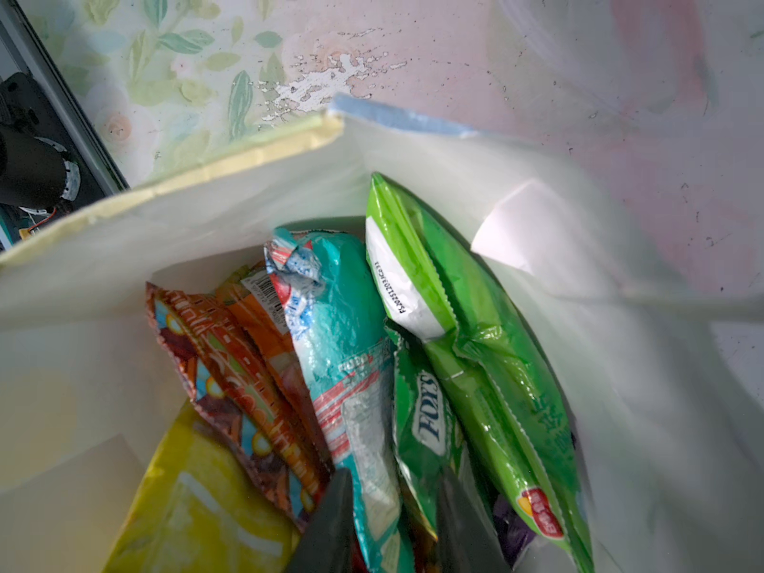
Question: Hand frame: the green packet at (443, 297)'s up/down offset from the tool axis? Roughly is fine.
Answer: Should be 3 centimetres up.

Question: Is the tool tip left of the orange packet at (252, 311)? Write 1 for yes and 0 for no.
Answer: 0

Question: The orange packet at (252, 311) — how far ahead of the fingertips along the approach axis? Roughly is fine.
Answer: Around 8 centimetres forward.

